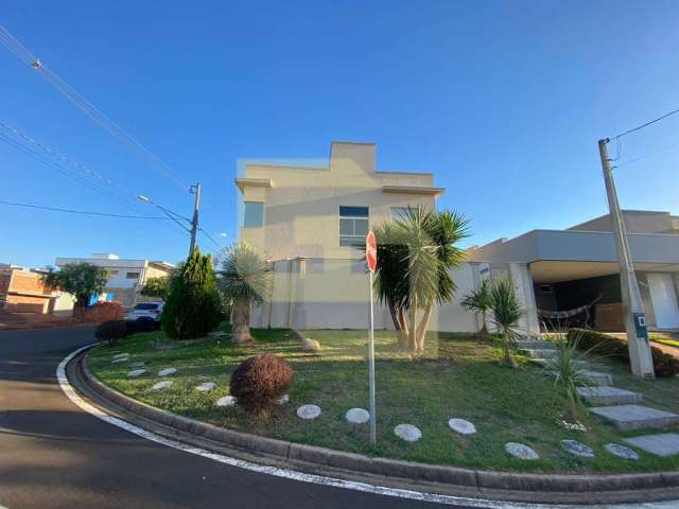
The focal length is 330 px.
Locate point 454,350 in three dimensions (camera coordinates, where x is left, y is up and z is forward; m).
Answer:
(-2.96, -2.47, 8.47)

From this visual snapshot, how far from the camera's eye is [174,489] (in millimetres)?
3166

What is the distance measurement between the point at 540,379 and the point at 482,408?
2221 millimetres

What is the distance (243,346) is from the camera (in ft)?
28.8

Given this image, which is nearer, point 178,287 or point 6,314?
point 178,287

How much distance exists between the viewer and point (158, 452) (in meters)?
3.95

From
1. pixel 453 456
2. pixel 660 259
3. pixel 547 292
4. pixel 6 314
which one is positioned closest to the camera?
pixel 453 456

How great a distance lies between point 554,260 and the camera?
475 inches

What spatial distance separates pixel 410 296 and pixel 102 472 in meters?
6.39

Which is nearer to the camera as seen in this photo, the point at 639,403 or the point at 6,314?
the point at 639,403

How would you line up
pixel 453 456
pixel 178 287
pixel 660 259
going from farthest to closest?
1. pixel 660 259
2. pixel 178 287
3. pixel 453 456

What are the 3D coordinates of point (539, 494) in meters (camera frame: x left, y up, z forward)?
(-2.16, -2.60, 3.56)

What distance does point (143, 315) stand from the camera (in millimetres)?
17016

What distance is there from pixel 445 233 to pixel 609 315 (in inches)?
444

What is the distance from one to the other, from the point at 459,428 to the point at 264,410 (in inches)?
109

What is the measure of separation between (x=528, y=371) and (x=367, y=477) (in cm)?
512

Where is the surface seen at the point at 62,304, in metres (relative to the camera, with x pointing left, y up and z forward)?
(23.10, -4.20, 27.39)

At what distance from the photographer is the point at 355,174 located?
1440 centimetres

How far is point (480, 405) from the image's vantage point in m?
5.44

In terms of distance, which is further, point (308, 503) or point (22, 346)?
point (22, 346)

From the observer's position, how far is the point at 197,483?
3.30 meters

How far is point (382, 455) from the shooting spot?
12.8 feet

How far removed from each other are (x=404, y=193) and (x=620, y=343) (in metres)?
8.77
